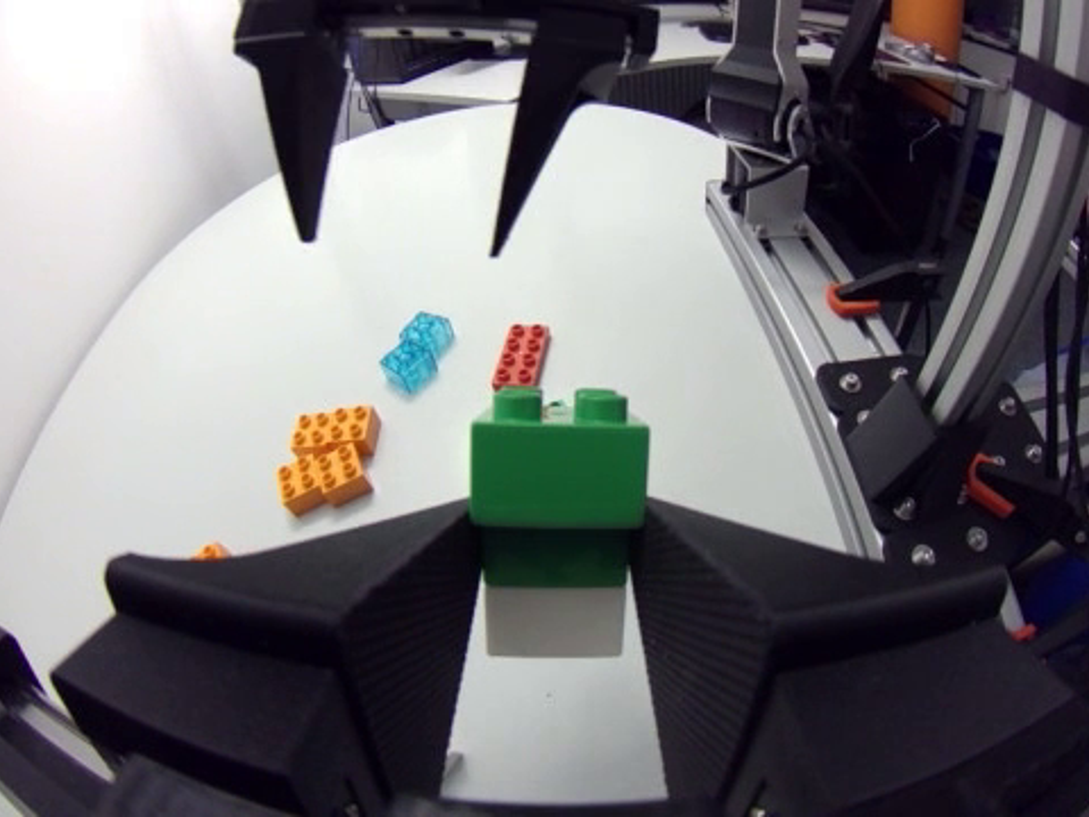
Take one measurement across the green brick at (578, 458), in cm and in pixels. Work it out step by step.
Physical span ≈ 3.2 cm
Edge pixels: (473, 458), (647, 458)
Apparent span = 647 − 473 = 174 px
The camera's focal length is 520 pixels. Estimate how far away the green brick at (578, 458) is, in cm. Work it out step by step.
Distance from the camera = focal length × physical span / apparent span = 520 × 3.2 / 174 = 9.6 cm
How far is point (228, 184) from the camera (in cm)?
93.5
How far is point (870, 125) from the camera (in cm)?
126.8
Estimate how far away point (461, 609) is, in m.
0.087
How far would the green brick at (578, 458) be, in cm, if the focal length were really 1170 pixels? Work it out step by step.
Distance from the camera = focal length × physical span / apparent span = 1170 × 3.2 / 174 = 21.5 cm
